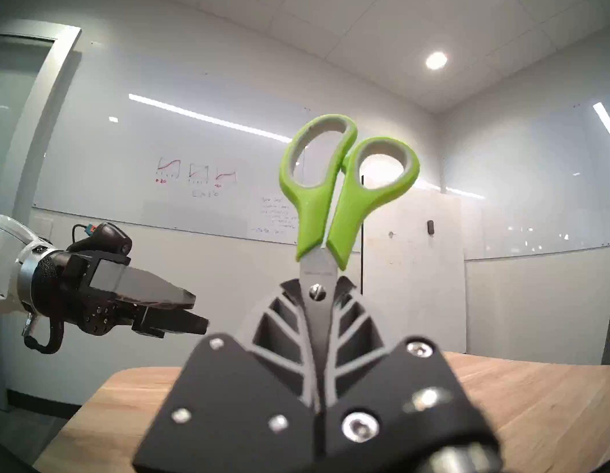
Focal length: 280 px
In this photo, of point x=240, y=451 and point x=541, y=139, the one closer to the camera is point x=240, y=451.
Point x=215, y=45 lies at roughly 2.02m from the camera.
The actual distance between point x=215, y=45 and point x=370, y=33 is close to 1.31m.
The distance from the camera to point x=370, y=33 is 2.12m.
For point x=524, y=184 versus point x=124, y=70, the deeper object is point x=524, y=184.
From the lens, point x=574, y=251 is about 1.80m away.
